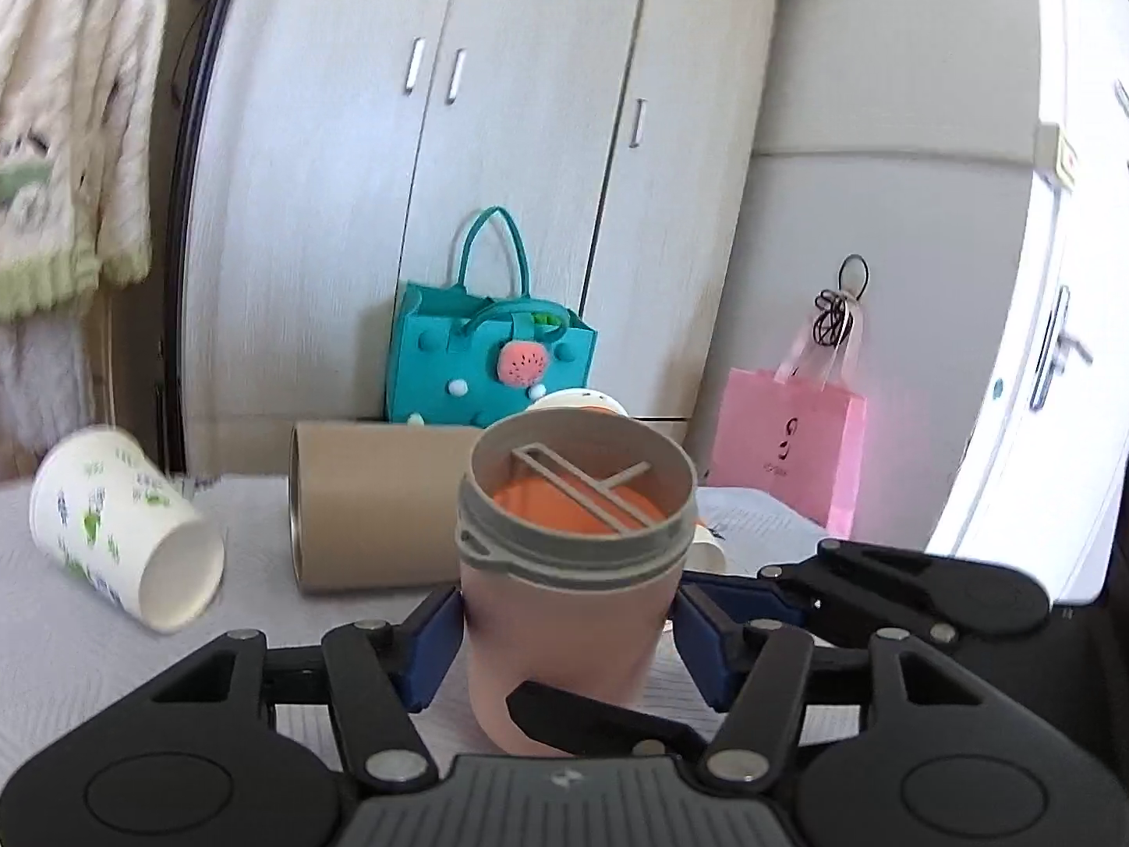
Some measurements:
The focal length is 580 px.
Judging from the image, the pink cup @ x=566, y=607 is about 7.2 cm long.
Of the teal bag @ x=467, y=358 and the tan cylinder @ x=371, y=491, the camera is farther from the teal bag.
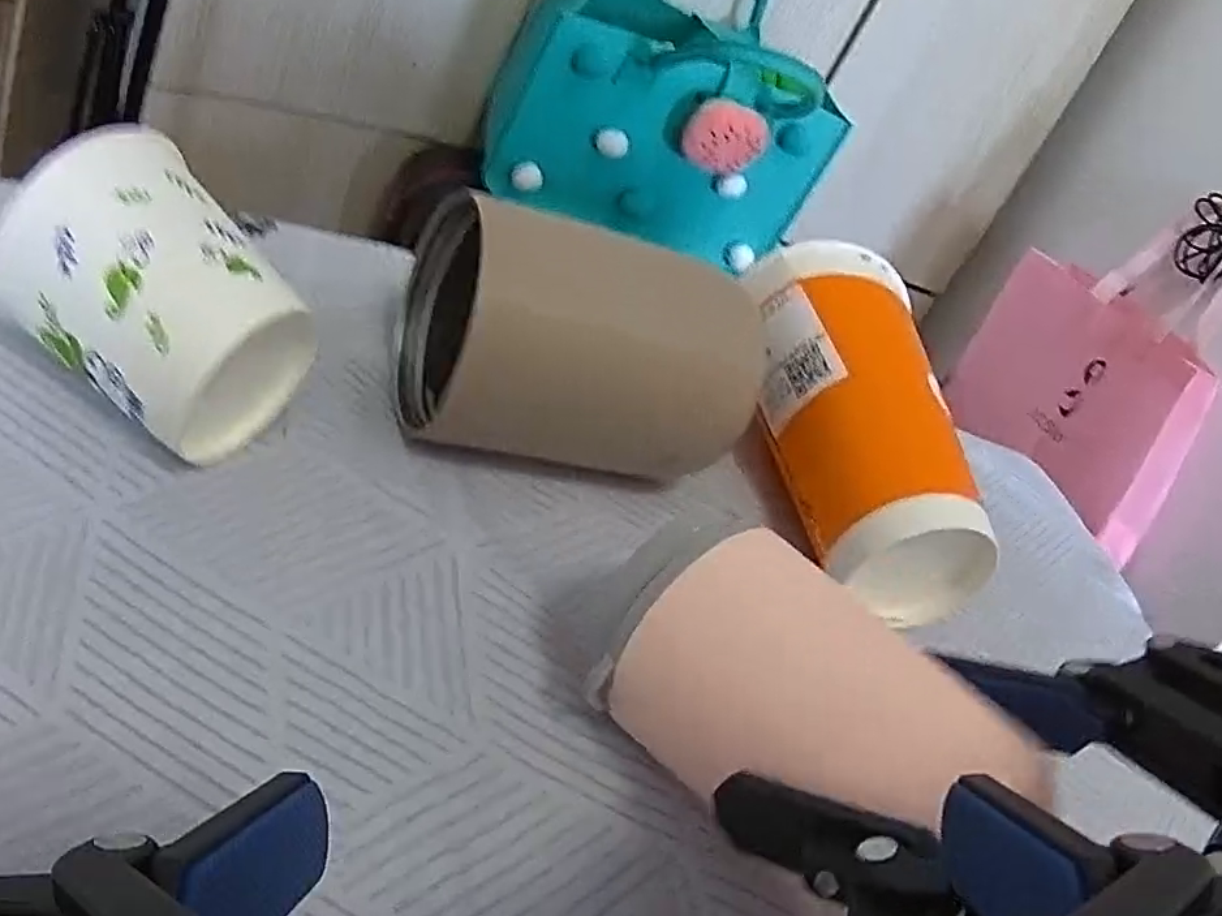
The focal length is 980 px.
Of the teal felt bag @ x=640, y=119 and the orange paper cup @ x=864, y=442, the camera is farther from the teal felt bag.
